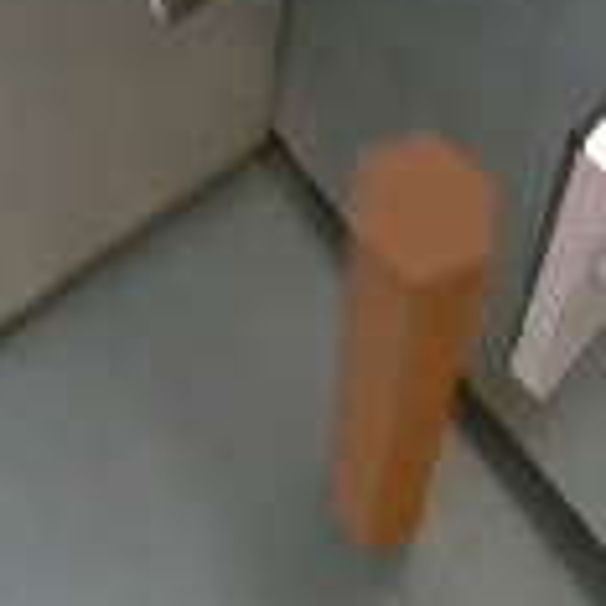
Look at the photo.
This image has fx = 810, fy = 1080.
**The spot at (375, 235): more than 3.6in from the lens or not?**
Yes

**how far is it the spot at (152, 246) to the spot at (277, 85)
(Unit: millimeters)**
About 67mm

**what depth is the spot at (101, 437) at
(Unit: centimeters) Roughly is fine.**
About 26cm

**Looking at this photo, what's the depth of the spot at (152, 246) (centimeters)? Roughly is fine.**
About 29cm

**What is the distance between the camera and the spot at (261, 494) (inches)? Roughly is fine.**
About 10in

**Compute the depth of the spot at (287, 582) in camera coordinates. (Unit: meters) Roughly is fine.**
About 0.24m

